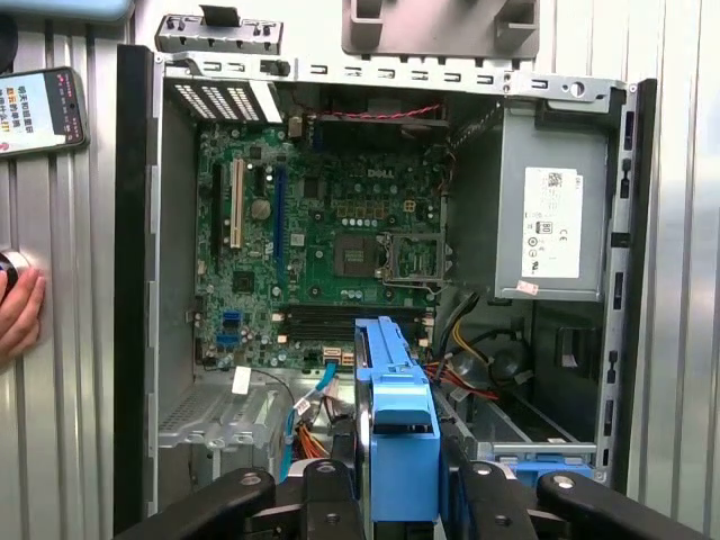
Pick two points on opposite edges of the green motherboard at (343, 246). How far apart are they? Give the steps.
Physical span: about 24.4 cm
Endpoints: (197, 244), (443, 248)
Span in pixels = sqrt((443 - 197)^2 + (248 - 244)^2) = 246 px
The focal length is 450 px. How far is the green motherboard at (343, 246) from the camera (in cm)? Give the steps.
Depth = focal length * physical span / span in pixels = 450 * 24.4 / 246 = 44.6 cm
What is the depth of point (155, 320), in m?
0.293
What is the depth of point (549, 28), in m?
0.467
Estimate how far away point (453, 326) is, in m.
0.438
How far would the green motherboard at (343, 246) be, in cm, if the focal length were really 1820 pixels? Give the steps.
Depth = focal length * physical span / span in pixels = 1820 * 24.4 / 246 = 180.5 cm
